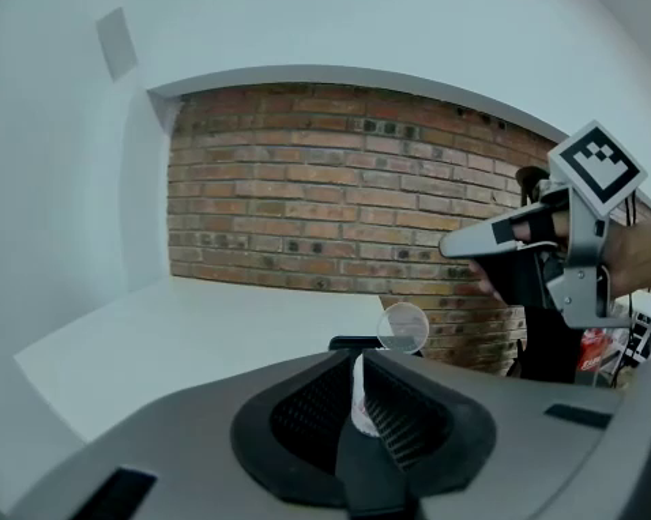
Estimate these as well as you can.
- From the camera's point of view, how much farther is pixel (180, 234) than pixel (394, 95), in metres?
= 0.165
- What distance is there between pixel (508, 150) and pixel (244, 315), in metres?
= 1.040
- What is the depth value of pixel (263, 323), in metres?
= 0.490
- What's the range from the camera to pixel (508, 150), in metres?
= 0.524
